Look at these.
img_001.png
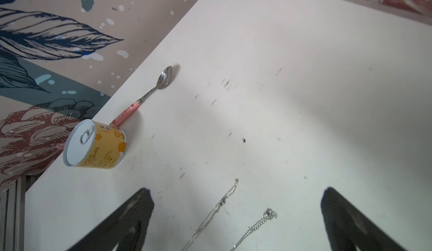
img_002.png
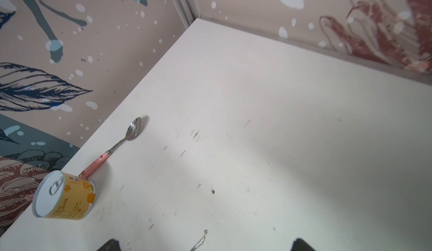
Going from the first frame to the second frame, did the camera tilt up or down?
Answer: up
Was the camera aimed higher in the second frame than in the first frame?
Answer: yes
